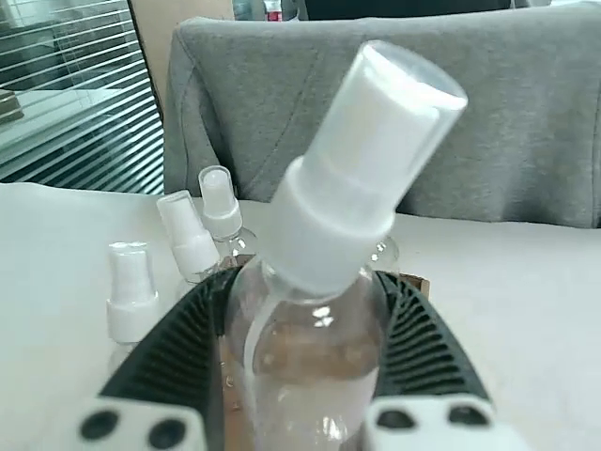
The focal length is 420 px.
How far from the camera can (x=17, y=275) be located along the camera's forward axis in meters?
0.457

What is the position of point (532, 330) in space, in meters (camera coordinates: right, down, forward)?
(0.174, 0.081, 0.331)

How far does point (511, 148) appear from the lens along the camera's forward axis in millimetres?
405

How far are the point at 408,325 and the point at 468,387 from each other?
2.3 cm

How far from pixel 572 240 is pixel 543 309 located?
0.116m

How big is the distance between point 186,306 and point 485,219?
41.4 centimetres

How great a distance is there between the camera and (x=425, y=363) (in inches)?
3.56

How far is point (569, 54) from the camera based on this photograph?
1.208 feet

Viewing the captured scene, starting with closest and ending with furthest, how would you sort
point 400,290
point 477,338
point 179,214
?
point 400,290, point 179,214, point 477,338

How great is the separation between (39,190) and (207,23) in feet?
1.205

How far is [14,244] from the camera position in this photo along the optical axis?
507mm

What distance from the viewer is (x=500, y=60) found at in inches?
14.85

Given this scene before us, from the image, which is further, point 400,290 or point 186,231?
point 186,231

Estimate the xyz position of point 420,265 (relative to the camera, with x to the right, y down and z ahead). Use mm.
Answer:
(109, 39, 414)

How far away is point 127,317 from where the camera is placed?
0.647 ft

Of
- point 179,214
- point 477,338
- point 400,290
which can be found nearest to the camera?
point 400,290

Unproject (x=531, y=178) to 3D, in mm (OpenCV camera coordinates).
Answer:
(220, -47, 419)

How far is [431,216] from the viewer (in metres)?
0.482

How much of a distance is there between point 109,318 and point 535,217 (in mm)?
419

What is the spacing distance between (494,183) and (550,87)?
9.9cm

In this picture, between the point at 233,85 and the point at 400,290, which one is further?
the point at 233,85

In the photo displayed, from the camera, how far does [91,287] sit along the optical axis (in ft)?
1.427

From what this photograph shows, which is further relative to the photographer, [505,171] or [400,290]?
[505,171]
